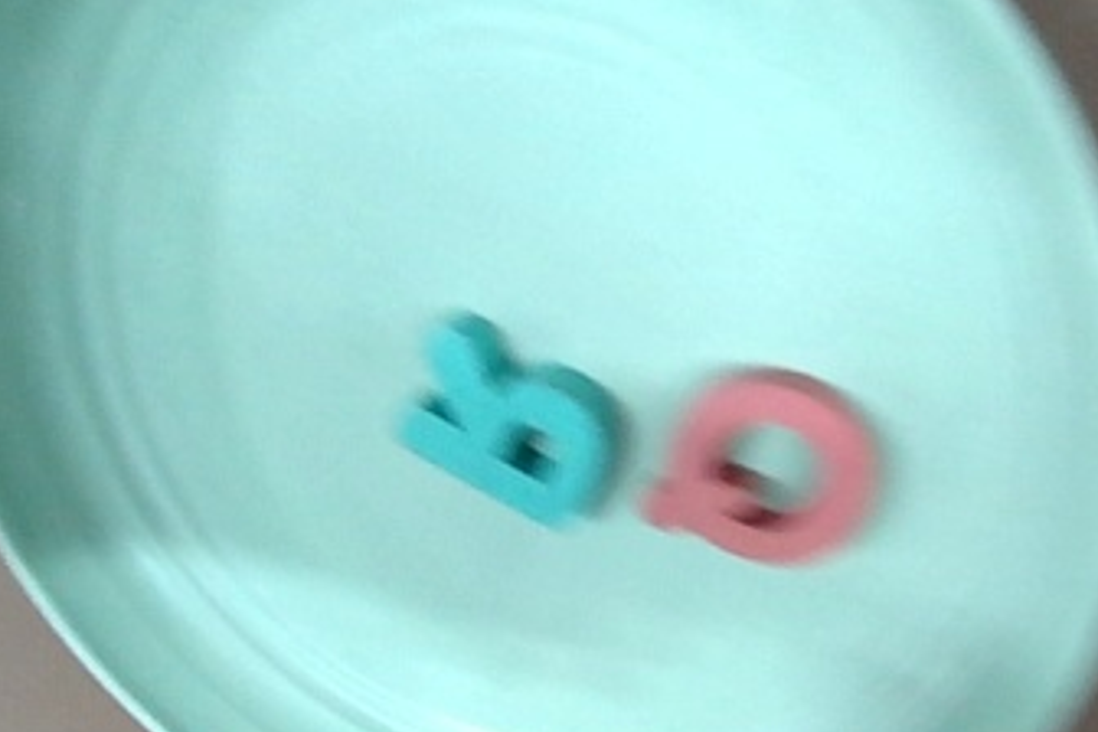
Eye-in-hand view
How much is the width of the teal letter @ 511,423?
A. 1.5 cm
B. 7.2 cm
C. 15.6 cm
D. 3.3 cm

D

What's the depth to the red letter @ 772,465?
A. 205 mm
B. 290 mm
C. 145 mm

A

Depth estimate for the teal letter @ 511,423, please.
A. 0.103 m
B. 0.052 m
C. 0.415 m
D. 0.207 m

D

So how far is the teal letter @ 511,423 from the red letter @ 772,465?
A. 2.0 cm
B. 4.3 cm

B

